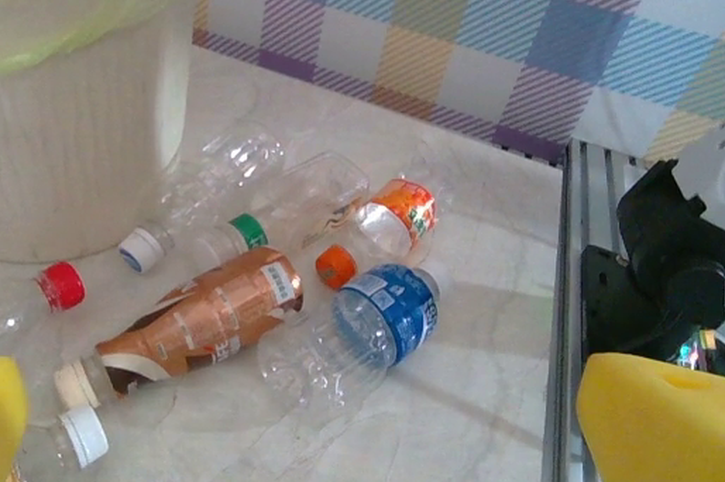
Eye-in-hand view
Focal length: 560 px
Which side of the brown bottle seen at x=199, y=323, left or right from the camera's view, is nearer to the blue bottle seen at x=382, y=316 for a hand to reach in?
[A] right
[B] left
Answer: [A]
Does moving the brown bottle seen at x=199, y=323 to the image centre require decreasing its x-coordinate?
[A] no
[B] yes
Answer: [A]
